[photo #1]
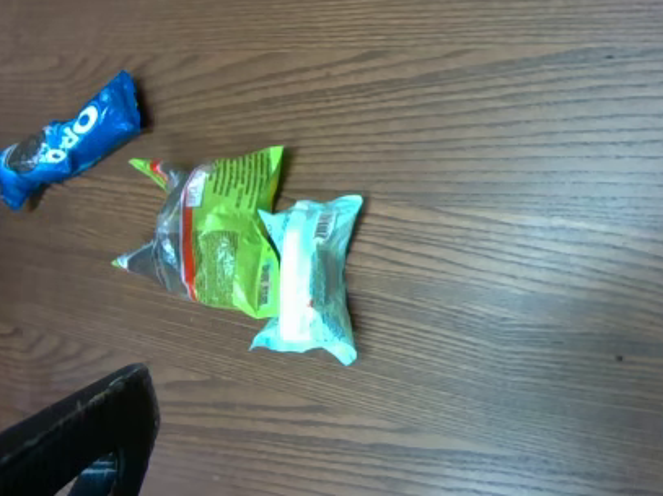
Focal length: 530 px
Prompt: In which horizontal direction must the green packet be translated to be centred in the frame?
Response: right

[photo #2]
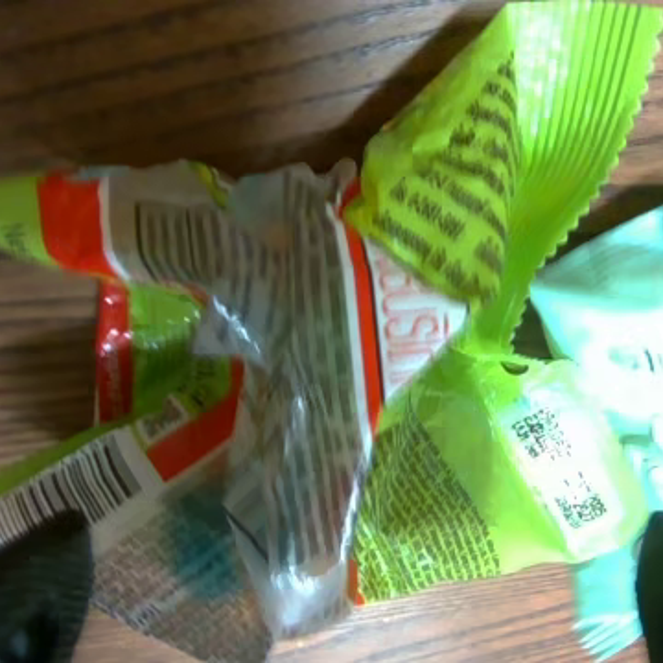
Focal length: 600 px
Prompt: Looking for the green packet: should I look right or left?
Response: right

